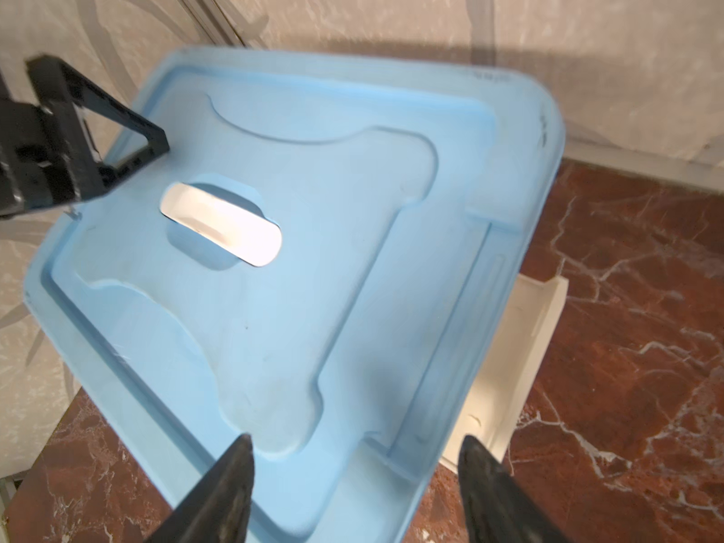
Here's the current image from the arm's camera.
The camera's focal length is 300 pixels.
**I'd like the distance from the camera to the spot at pixel column 381, row 309.**
135 mm

**i need the depth for the spot at pixel column 528, row 165**
124 mm

**The spot at pixel column 618, row 380 to the spot at pixel column 371, row 336, how far?**
230 mm

**Which is closest to the camera between the spot at pixel column 618, row 380 and the spot at pixel column 371, row 336?**
the spot at pixel column 371, row 336

**What's nearer the camera in this picture, the spot at pixel column 76, row 279 or the spot at pixel column 177, row 307?**
the spot at pixel column 177, row 307

**Is the spot at pixel column 554, row 469 at less than 500 mm from the camera?**
yes

**Can you measure the spot at pixel column 76, row 279 to the spot at pixel column 177, row 307?**
115 mm

